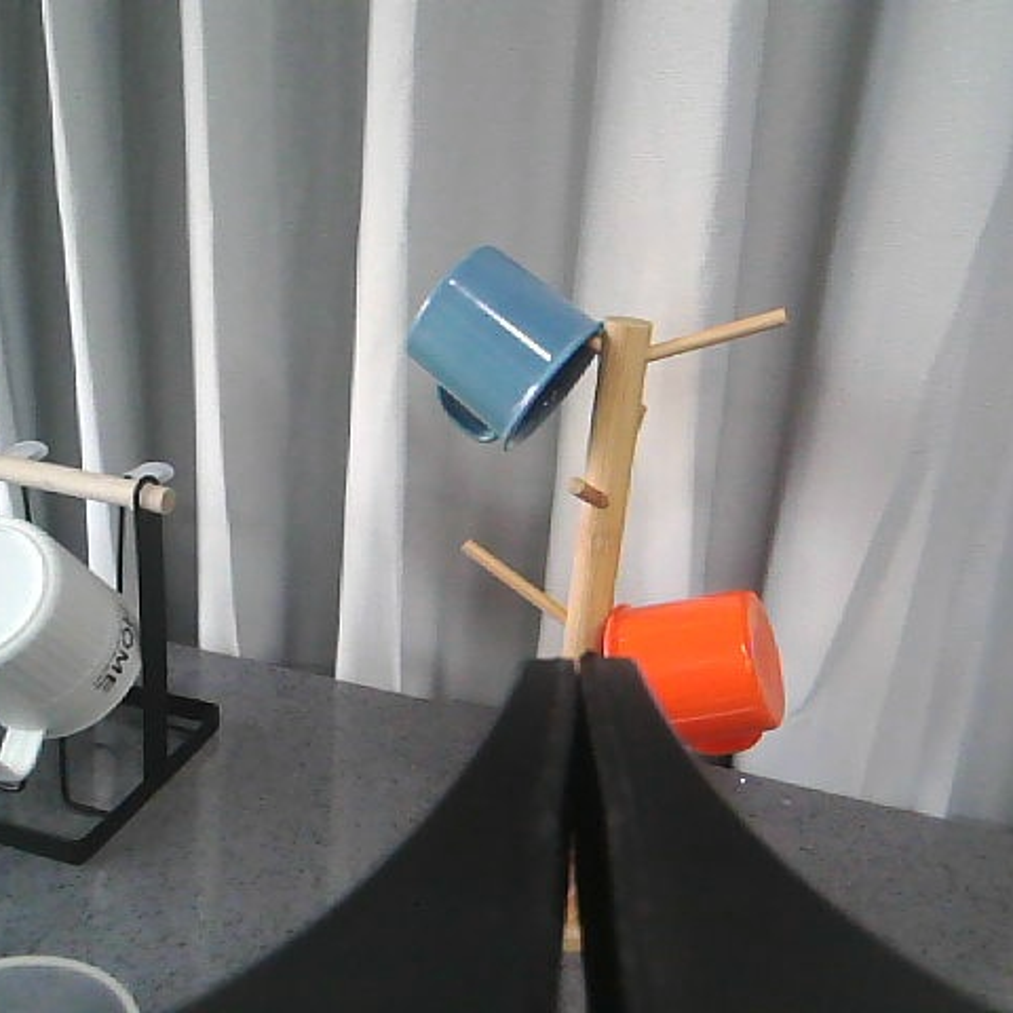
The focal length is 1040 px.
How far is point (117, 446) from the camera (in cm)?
70.4
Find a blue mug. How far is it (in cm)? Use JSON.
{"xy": [503, 347], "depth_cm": 45.1}
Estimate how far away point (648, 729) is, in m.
0.094
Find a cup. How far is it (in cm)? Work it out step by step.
Pixel: (20, 638)
Opposite edges: (23, 522), (23, 777)
Size in pixels = 777 − 522 = 255 px
Real size ≈ 12.2 cm
Depth = focal length × real size ÷ size in pixels = 1040 × 12.2 ÷ 255 = 49.8 cm
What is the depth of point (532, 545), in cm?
65.3
